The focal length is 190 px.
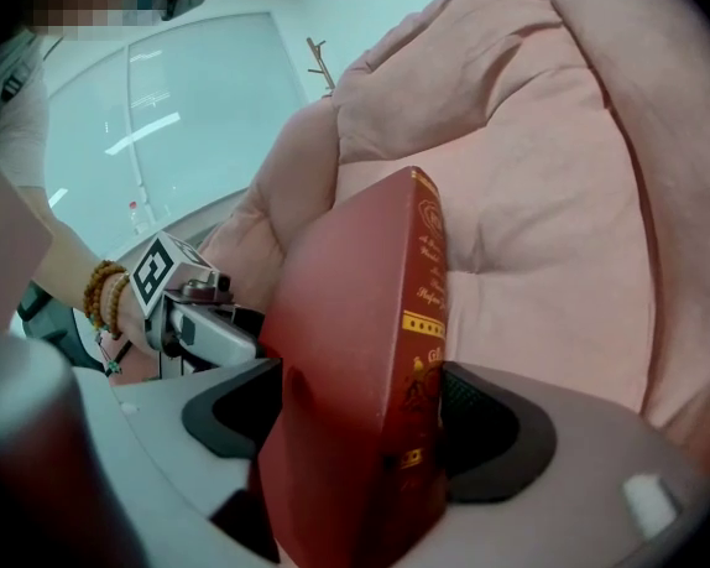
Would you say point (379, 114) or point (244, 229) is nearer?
point (379, 114)

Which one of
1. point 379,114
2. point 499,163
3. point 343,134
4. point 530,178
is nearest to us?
point 530,178

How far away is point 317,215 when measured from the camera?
28.1 centimetres

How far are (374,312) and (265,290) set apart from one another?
230 mm

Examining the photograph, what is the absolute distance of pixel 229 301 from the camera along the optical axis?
0.204 metres

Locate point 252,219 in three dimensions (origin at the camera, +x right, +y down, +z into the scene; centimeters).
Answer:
(-17.4, -10.7, 28.7)

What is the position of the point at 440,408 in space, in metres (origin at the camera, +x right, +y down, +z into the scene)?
(0.040, 0.060, 0.075)

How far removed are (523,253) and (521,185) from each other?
4.6 centimetres

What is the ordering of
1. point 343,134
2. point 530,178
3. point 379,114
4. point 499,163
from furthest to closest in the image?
point 343,134
point 379,114
point 499,163
point 530,178

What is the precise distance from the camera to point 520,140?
83 millimetres

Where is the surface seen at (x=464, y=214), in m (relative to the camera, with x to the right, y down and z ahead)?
(0.089, -0.056, 0.132)

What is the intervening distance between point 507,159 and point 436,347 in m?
0.144

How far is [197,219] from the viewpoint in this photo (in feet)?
1.355

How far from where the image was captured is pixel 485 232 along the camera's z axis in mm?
116

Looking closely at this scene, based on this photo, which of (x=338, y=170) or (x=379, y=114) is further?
(x=338, y=170)

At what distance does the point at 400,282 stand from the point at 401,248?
1.7 centimetres

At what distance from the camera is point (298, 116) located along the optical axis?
0.943ft

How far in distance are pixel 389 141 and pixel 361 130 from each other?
0.052 meters

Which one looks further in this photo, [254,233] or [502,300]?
[254,233]

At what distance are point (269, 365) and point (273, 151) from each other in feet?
1.237

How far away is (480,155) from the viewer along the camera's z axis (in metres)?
0.119

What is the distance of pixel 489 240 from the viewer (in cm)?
11.3

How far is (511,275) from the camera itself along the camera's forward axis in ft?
0.328
